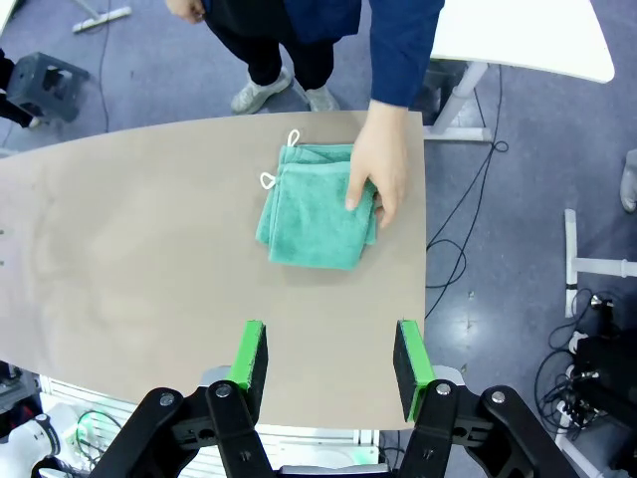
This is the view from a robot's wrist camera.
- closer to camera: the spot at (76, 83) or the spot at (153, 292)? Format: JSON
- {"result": "spot at (153, 292)"}
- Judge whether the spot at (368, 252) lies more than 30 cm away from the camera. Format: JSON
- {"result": true}
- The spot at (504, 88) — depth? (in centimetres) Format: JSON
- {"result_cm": 145.5}
